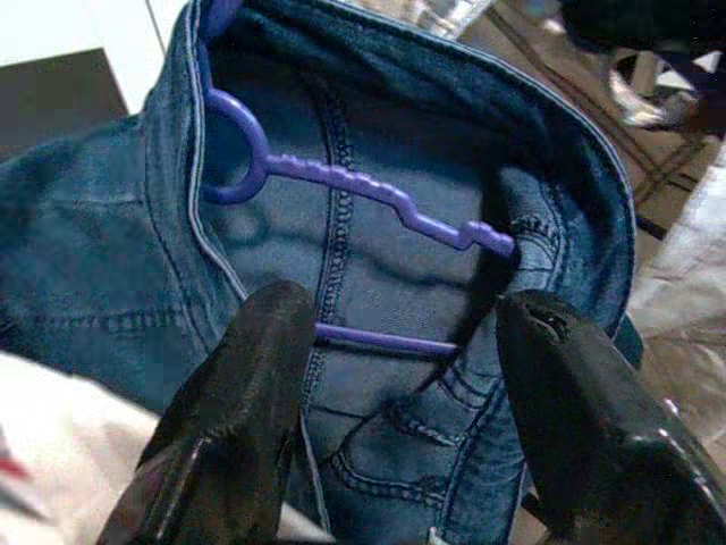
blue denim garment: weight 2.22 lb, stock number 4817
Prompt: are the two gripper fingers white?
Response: no, they're black

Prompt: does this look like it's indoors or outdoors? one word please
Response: indoors

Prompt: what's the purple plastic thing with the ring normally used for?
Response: it's normally used for hanging up clothes.

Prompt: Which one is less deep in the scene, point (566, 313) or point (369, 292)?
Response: point (566, 313)

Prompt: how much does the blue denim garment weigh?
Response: the blue denim garment weighs 2.22 lb.

